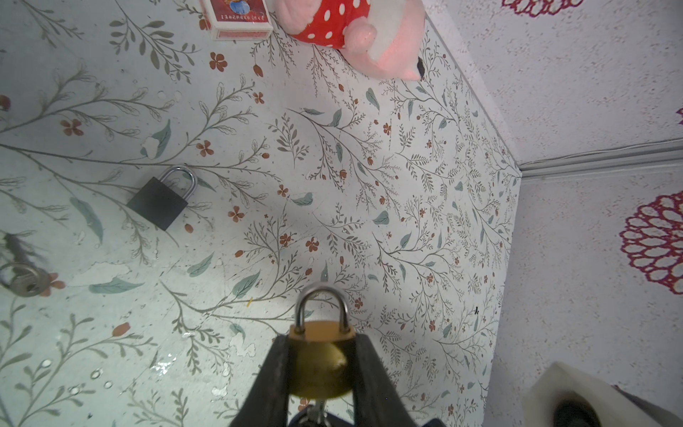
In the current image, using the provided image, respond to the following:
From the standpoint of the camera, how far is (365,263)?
0.33 meters

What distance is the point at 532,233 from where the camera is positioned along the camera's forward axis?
0.62 metres

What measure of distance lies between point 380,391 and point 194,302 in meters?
0.20

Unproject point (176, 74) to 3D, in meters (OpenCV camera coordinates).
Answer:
(-0.126, -0.112, 0.209)

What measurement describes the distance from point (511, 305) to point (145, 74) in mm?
791

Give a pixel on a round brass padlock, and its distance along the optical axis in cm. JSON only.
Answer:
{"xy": [319, 365], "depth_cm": 7.4}

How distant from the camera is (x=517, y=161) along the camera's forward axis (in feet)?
2.23

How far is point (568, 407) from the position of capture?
0.09 metres

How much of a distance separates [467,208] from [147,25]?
545 millimetres

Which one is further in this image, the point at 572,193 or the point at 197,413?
the point at 572,193

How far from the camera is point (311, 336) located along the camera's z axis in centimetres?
8.5

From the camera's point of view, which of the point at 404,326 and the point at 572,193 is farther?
the point at 572,193

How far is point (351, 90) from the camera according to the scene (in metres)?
0.32

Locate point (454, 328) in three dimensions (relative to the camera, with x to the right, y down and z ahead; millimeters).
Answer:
(251, 206, 447)

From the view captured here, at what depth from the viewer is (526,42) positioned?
0.45 meters

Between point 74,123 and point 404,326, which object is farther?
point 404,326

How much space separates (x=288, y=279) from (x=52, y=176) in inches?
7.94

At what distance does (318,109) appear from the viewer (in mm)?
289
